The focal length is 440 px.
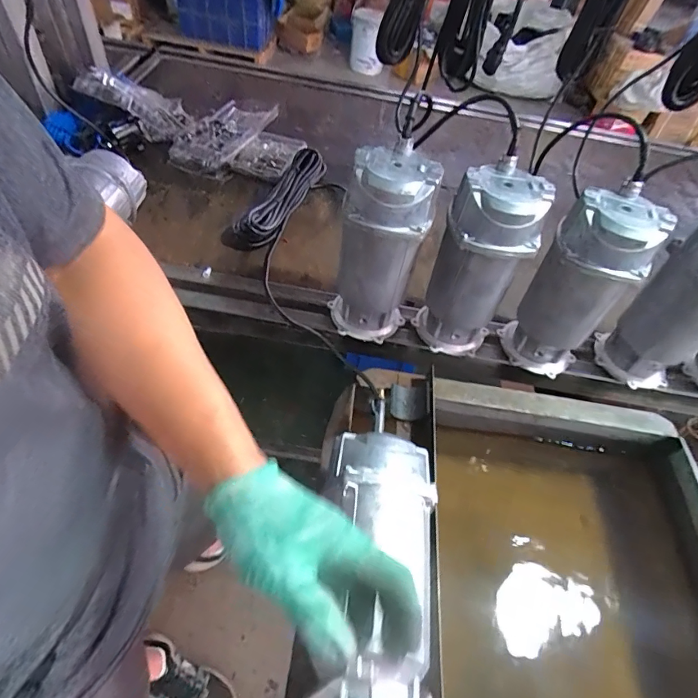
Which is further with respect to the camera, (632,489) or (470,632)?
(632,489)

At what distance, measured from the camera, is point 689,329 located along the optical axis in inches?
25.99

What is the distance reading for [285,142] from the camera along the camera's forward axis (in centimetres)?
113.7

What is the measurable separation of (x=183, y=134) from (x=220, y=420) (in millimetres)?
1034

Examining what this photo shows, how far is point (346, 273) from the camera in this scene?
0.703 meters

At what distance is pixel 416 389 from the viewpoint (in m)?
0.709

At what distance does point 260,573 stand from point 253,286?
0.647 meters

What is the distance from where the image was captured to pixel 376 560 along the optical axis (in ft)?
0.938

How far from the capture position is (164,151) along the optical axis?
1.090 metres

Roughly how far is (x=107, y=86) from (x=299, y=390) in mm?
1143

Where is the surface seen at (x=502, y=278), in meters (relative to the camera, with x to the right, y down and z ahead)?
(0.228, -0.105, 0.650)

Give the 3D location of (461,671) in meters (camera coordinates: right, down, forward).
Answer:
(0.169, 0.485, 0.658)

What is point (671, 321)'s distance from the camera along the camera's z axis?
660 millimetres

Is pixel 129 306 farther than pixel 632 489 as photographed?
No

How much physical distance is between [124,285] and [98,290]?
0.018 m

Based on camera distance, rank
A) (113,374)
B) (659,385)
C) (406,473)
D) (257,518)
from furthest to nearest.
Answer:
(659,385)
(406,473)
(113,374)
(257,518)

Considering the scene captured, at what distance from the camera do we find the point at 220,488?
0.958 ft

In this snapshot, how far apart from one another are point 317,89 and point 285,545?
1.588 metres

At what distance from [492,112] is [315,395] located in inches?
46.49

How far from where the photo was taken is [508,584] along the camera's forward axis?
704mm

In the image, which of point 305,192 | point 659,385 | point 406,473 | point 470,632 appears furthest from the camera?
point 305,192

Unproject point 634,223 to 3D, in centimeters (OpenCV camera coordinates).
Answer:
(37.7, -16.6, 57.9)

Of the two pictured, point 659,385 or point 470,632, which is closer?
point 470,632
